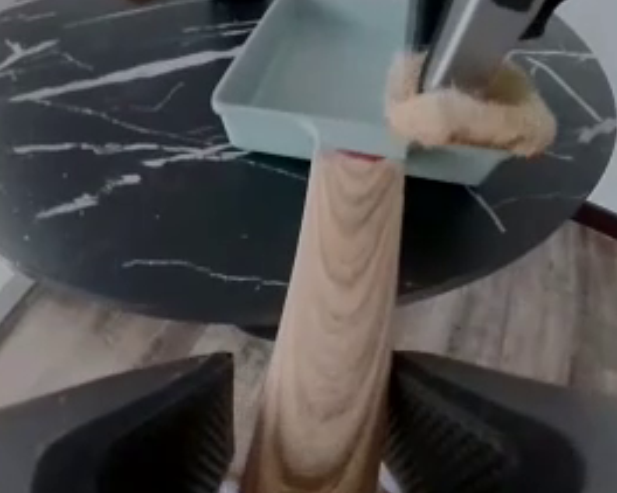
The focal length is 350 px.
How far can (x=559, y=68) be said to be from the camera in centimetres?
27.7

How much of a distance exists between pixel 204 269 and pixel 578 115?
30.5 cm

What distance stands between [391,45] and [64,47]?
1.048 feet

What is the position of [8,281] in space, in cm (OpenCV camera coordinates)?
(-83.3, 13.0, 82.0)

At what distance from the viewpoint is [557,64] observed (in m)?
0.282

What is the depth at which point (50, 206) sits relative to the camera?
0.576 ft

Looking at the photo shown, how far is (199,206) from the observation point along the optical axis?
181 millimetres

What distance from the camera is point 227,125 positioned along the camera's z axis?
7.18 inches

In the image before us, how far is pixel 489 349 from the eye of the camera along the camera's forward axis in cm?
81.0

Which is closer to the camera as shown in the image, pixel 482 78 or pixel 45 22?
pixel 482 78

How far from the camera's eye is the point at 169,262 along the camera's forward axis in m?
0.163

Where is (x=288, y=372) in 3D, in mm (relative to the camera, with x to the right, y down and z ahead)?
(-5, 32, 89)

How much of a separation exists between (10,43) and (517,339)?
111.5 cm

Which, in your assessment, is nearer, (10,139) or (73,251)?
(73,251)

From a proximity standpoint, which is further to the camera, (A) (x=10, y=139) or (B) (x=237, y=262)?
(A) (x=10, y=139)

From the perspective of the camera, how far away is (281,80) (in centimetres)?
21.5

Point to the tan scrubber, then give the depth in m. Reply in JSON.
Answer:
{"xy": [477, 120], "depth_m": 0.139}

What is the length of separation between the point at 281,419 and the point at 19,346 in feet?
3.509
